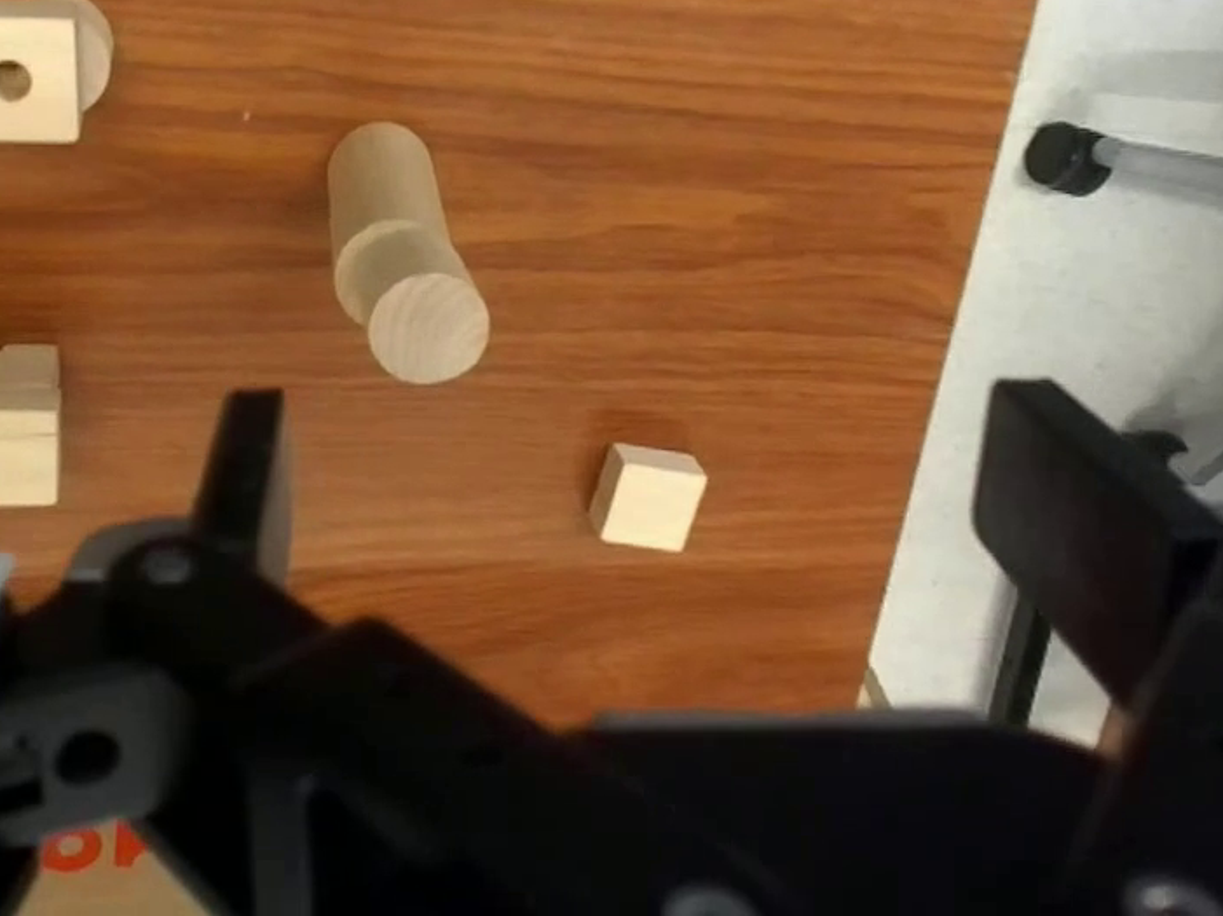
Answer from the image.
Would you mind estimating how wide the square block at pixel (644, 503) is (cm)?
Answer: Approximately 3.3 cm.
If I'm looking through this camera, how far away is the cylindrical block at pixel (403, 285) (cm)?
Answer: 28.5 cm from the camera.
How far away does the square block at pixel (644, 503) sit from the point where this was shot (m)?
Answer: The camera is 0.418 m from the square block at pixel (644, 503).
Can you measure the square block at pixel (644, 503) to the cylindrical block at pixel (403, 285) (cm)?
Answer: Estimated: 16.9 cm.
